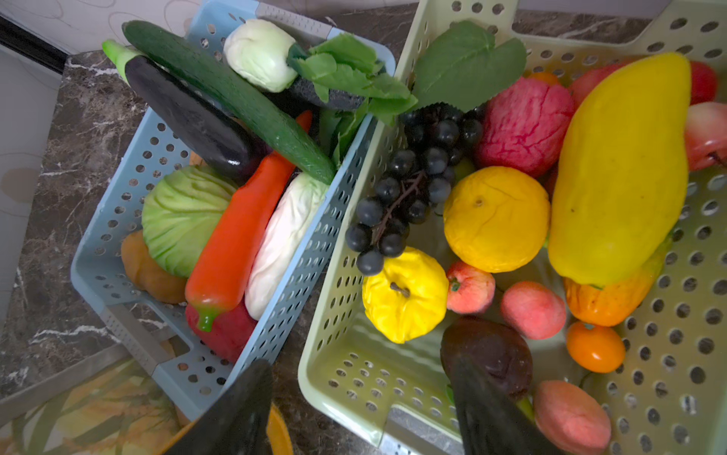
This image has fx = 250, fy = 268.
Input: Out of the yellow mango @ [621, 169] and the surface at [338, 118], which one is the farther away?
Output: The surface at [338, 118]
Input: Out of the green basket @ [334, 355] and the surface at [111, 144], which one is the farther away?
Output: The surface at [111, 144]
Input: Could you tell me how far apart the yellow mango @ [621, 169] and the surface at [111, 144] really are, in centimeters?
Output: 57.9 centimeters
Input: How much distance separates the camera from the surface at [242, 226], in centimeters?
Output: 20.1 centimeters
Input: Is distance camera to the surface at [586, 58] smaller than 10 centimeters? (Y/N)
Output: N
